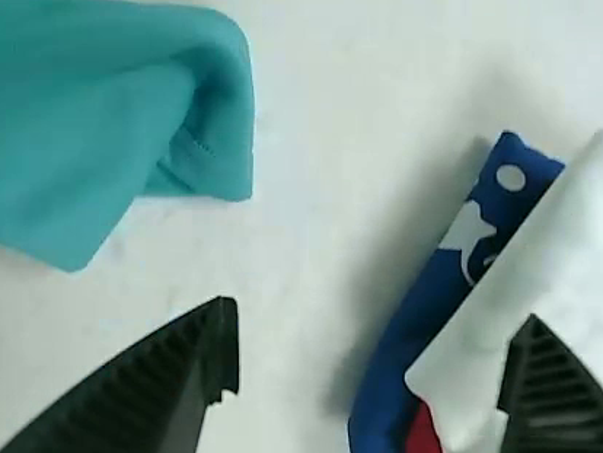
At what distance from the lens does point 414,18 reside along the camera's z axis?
267 millimetres

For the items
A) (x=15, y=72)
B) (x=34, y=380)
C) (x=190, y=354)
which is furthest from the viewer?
(x=34, y=380)

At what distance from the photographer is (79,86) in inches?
8.26

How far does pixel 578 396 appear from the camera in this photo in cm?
10.2

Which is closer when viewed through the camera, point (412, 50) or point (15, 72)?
point (15, 72)

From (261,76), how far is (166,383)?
175 mm

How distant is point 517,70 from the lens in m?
0.274

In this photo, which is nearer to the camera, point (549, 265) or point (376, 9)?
point (549, 265)

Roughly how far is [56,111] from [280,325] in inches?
4.69

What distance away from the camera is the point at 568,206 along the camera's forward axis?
221 millimetres

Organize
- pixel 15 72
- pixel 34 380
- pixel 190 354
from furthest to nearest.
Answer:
1. pixel 34 380
2. pixel 15 72
3. pixel 190 354

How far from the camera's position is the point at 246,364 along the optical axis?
0.265 metres

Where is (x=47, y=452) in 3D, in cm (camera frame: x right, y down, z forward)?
(-3.4, 3.1, 8.8)

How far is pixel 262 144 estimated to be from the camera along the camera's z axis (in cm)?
26.1

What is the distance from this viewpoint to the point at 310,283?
267 mm

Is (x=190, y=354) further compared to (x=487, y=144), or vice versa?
(x=487, y=144)

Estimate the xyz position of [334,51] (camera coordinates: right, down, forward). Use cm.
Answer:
(1.3, -7.0, 26.3)

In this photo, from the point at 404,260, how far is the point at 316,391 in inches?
2.55

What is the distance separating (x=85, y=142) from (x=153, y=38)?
1.62 inches

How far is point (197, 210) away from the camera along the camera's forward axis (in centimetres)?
25.9

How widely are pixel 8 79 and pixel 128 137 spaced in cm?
4.1

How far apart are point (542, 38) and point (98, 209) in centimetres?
19.0

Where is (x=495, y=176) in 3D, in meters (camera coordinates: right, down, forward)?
(0.075, -0.019, 0.258)
